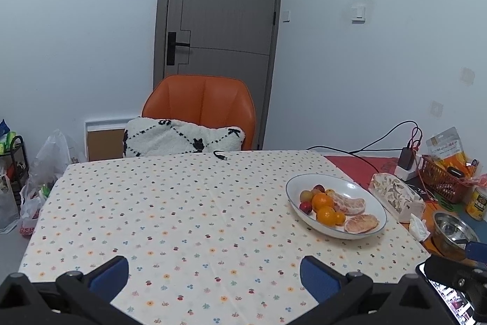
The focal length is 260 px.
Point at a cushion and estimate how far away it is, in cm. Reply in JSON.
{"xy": [180, 140], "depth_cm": 98.8}
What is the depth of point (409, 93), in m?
0.803
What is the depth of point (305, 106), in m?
1.536
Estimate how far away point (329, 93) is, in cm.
130.0
